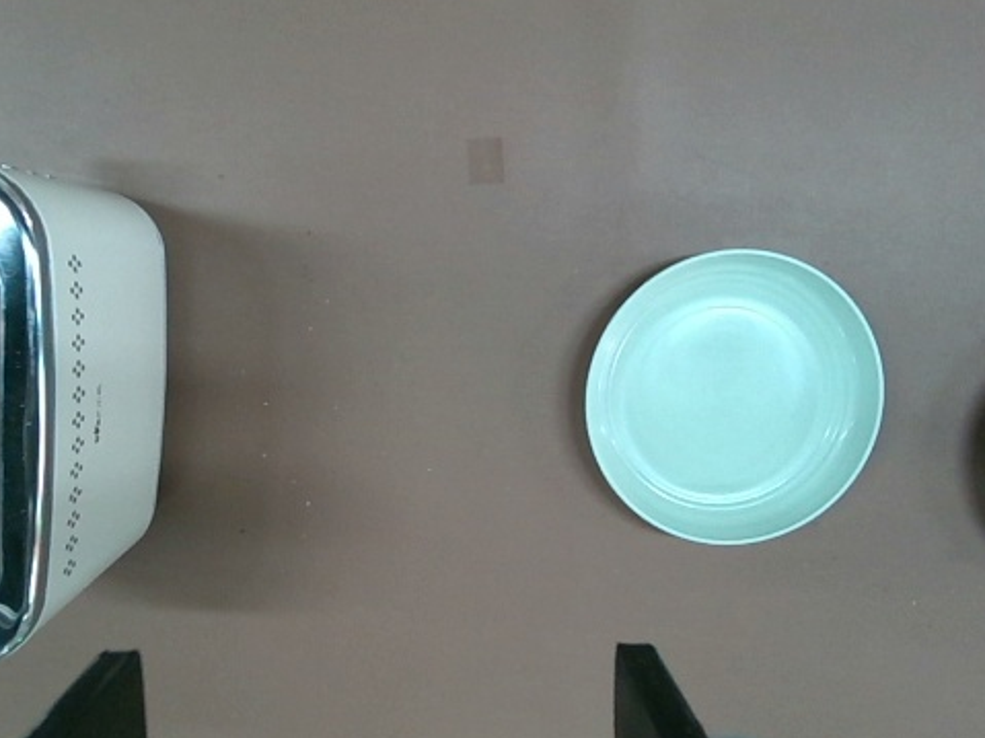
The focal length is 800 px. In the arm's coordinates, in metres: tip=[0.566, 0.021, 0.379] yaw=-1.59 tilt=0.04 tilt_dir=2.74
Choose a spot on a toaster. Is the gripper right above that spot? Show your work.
Toaster: pixel (5, 292)
Spot straight below the gripper: (429, 382)
Error right in the image ≈ -0.187 m
Error up in the image ≈ 0.072 m
Image right, in the arm's axes = (cos(yaw), sin(yaw)) = (cos(-1.59), sin(-1.59)) = (-0.019, -1.000)
Image up, in the arm's axes = (-sin(yaw), cos(yaw)) = (1.000, -0.019)
Move = error right * image right + error up * image up = -0.187 * (-0.019, -1.000) + 0.072 * (1.000, -0.019) = (0.076, 0.186) m
Target = tip + move = (0.566, 0.021) + (0.076, 0.186) = (0.642, 0.207) m
Distance to move = sqrt(0.076^2 + 0.186^2) = 0.201 m
Lined up (within 0.02 m)? 0.201 >= 0.02, so no
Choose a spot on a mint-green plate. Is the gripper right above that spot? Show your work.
Mint-green plate: pixel (737, 377)
Spot straight below the gripper: (429, 382)
Error right in the image ≈ 0.210 m
Error up in the image ≈ 0.002 m
Image right, in the arm's axes = (cos(yaw), sin(yaw)) = (cos(-1.59), sin(-1.59)) = (-0.019, -1.000)
Image up, in the arm's axes = (-sin(yaw), cos(yaw)) = (1.000, -0.019)
Move = error right * image right + error up * image up = 0.210 * (-0.019, -1.000) + 0.002 * (1.000, -0.019) = (-0.002, -0.210) m
Target = tip + move = (0.566, 0.021) + (-0.002, -0.210) = (0.564, -0.189) m
Distance to move = sqrt((-0.002)^2 + (-0.210)^2) = 0.210 m
Lined up (within 0.02 m)? 0.210 >= 0.02, so no
